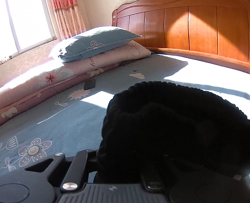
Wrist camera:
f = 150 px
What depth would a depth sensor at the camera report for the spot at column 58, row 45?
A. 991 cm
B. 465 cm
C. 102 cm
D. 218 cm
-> C
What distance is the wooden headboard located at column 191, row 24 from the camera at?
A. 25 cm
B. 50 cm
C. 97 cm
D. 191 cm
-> C
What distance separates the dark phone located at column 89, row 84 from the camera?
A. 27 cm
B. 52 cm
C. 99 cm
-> C
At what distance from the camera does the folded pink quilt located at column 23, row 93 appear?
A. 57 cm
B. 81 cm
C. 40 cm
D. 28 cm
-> B
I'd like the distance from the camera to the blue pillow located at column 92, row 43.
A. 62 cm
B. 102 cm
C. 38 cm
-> B
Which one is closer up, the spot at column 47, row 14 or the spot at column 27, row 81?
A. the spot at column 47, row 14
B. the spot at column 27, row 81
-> B
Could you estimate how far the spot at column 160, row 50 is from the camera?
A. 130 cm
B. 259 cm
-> A
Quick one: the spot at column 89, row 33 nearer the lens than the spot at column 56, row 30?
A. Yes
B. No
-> A
